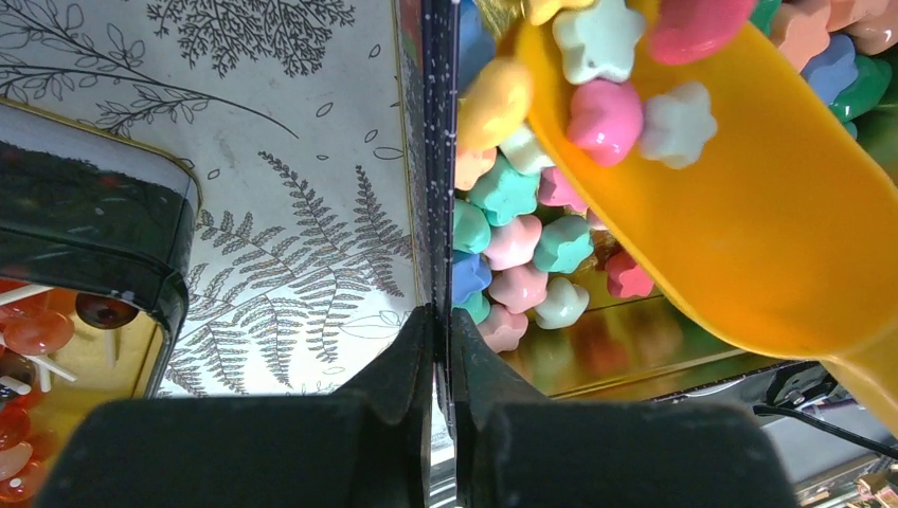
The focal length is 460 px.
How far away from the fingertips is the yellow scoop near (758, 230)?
about 3.7 inches
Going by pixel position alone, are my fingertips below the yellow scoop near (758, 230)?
yes
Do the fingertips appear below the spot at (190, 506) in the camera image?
no
